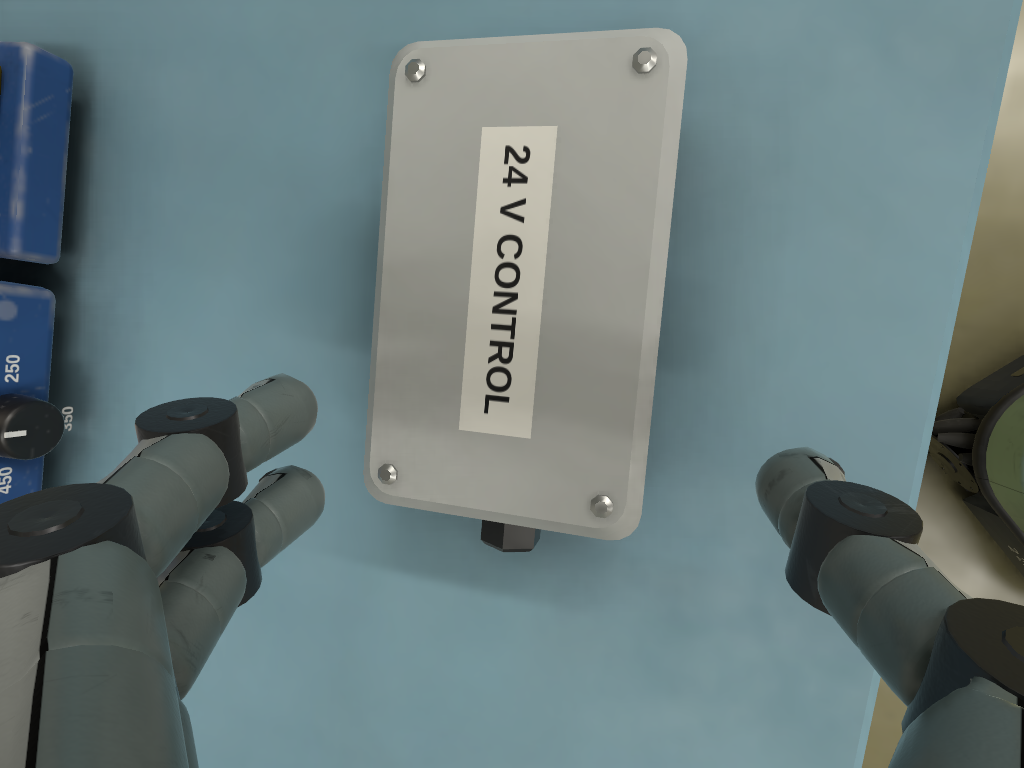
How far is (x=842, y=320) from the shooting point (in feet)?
0.575

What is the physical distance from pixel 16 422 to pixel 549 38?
24.1cm

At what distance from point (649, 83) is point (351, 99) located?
13.0 cm

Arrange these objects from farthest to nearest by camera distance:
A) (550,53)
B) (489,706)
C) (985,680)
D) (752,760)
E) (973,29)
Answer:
(489,706) → (752,760) → (973,29) → (550,53) → (985,680)

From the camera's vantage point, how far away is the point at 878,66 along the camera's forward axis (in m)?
0.170

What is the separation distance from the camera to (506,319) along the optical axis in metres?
0.146

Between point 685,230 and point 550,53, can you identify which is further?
point 685,230

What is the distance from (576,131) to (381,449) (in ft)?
0.325

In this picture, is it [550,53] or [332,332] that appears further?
[332,332]

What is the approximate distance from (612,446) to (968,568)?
1.099m

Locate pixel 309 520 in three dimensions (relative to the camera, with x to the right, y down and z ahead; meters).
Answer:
(-0.046, 0.031, 0.126)

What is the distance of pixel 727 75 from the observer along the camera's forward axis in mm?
180

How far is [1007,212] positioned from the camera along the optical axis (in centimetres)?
87.7

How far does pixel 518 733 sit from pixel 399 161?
0.204 meters

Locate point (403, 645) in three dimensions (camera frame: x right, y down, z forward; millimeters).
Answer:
(-43, 103, 219)

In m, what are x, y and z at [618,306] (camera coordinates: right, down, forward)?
(0.027, -0.019, 0.138)

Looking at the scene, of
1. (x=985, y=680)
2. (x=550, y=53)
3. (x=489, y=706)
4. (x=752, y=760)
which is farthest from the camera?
(x=489, y=706)

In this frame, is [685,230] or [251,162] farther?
[251,162]

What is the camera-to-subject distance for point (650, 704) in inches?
7.71

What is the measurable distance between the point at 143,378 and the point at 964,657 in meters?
0.283

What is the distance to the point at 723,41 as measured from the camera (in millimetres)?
180

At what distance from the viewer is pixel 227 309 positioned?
0.232m

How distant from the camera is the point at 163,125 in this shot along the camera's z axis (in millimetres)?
236
